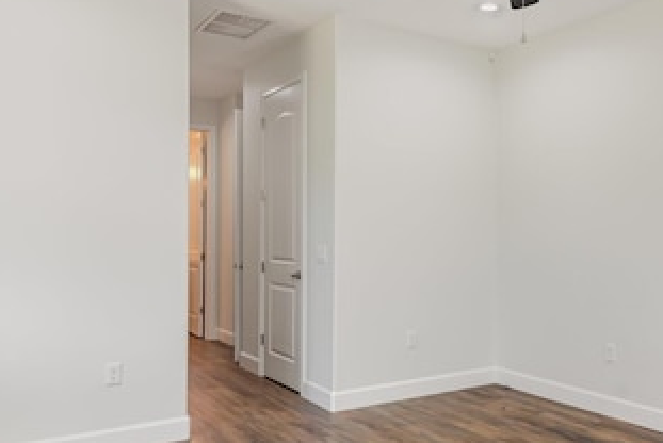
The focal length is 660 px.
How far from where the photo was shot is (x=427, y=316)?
4954 millimetres

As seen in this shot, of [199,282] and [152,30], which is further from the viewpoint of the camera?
[199,282]

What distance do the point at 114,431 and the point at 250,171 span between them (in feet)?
8.93

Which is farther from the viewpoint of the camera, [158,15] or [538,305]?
[538,305]

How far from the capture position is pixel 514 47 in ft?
16.5

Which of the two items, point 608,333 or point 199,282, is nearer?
point 608,333

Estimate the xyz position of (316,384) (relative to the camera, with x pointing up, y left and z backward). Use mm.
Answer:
(-1170, 77, -4860)

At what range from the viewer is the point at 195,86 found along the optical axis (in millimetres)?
7010

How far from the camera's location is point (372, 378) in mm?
4734

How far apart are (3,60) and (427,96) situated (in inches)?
105

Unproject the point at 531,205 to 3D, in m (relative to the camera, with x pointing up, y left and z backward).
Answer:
(0.12, -1.53, -4.87)

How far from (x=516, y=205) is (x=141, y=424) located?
2970 millimetres

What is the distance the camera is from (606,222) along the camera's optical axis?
13.9 feet

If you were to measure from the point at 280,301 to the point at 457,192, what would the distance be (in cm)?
167

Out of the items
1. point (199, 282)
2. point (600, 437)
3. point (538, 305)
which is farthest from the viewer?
point (199, 282)

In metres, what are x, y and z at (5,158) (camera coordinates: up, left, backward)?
(0.32, 1.61, -3.74)

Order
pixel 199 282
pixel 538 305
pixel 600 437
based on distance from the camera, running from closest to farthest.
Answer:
1. pixel 600 437
2. pixel 538 305
3. pixel 199 282

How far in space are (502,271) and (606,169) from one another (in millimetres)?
1309

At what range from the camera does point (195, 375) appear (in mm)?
5930

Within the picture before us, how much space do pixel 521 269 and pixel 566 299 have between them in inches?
20.4

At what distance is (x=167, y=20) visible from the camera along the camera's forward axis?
4.08 meters

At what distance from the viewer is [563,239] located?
4575 mm

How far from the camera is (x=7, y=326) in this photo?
3737mm
